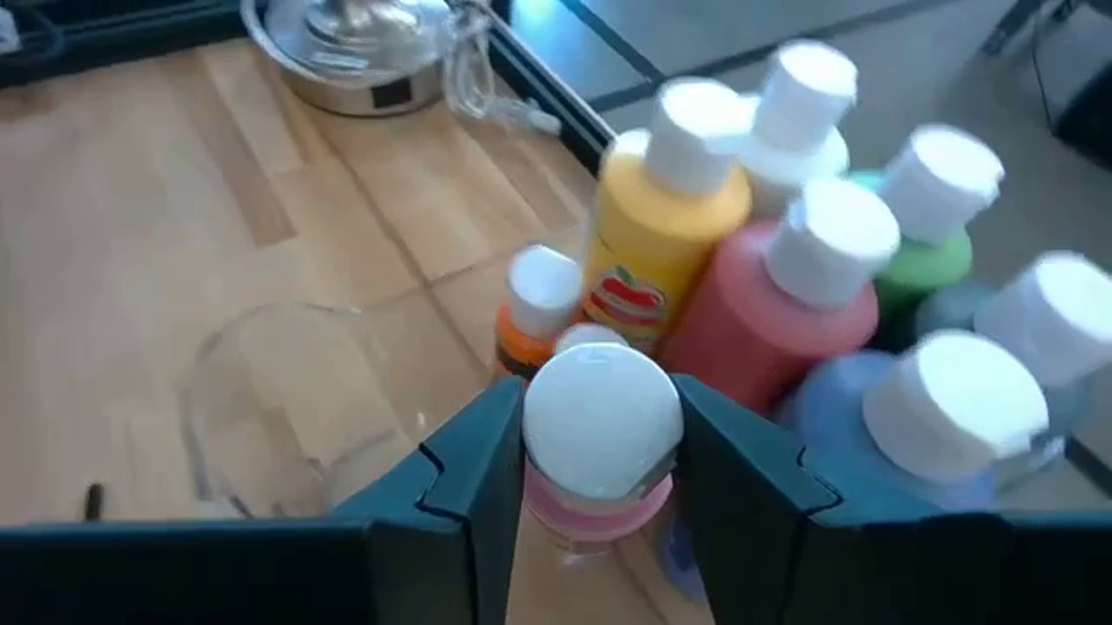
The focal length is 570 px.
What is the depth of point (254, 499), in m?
0.244
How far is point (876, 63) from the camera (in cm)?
215.5
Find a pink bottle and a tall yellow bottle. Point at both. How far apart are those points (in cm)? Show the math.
Pink bottle: pixel (782, 309), depth ~ 15.6 cm
Tall yellow bottle: pixel (673, 184), depth ~ 17.1 cm
Difference in the image plane ~ 4.7 cm
Depth difference = 17.1 - 15.6 = 1.5 cm
Total distance = sqrt(difference in the image plane**2 + depth difference**2) = sqrt(4.7**2 + 1.5**2) = 4.9 cm
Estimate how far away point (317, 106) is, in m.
0.387
